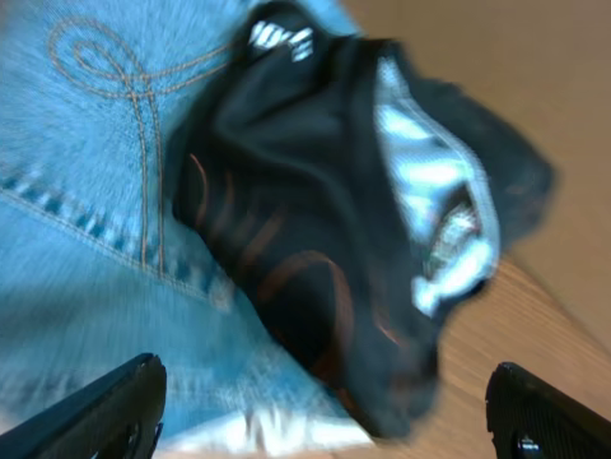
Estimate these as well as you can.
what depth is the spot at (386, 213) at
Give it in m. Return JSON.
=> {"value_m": 0.186}
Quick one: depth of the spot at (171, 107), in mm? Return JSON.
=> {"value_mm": 176}
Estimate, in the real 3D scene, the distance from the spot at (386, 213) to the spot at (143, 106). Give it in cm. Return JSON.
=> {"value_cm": 11.2}
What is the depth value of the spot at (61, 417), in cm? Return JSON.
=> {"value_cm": 6.5}
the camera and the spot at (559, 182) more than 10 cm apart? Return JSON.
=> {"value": true}
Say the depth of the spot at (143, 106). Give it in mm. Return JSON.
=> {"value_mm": 171}
